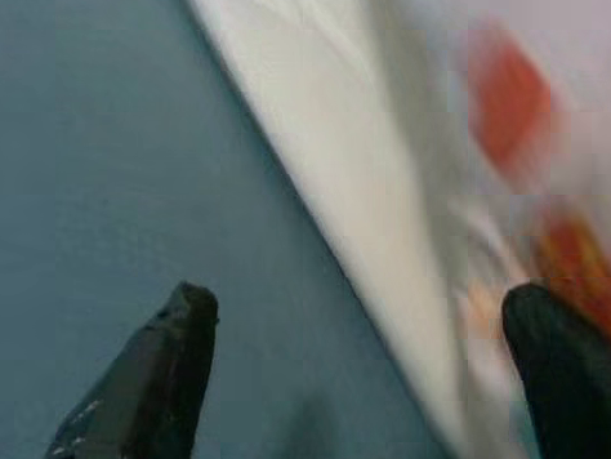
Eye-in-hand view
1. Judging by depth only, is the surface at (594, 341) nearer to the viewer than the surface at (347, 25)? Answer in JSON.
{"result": true}
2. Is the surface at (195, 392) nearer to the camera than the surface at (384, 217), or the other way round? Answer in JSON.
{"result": "surface at (195, 392)"}
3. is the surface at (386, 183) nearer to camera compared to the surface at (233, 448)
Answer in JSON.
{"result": false}
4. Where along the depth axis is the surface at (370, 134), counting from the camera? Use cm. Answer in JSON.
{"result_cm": 33.2}
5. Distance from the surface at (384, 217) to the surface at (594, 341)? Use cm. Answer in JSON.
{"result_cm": 22.9}
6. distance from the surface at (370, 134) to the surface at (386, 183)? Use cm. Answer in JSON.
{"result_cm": 3.9}
